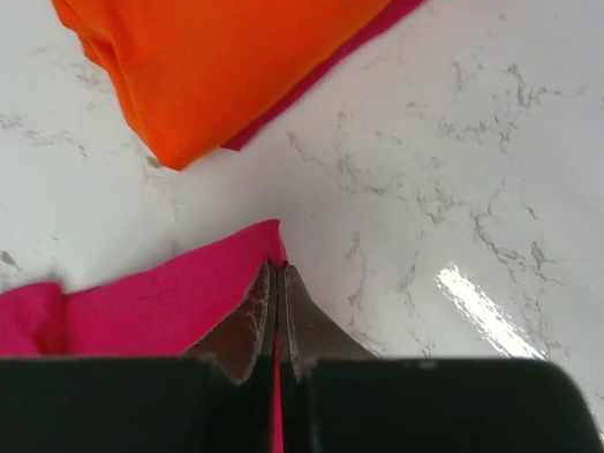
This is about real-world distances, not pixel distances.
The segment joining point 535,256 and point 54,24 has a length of 34.5 cm.
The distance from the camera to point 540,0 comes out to 24.1 cm.
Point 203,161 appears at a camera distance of 27.7 cm.
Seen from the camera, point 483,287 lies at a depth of 23.8 cm.
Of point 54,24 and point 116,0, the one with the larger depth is point 54,24.
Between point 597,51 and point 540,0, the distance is 4.0 cm.
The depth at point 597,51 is 23.4 cm.
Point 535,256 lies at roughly 23.4 cm from the camera.
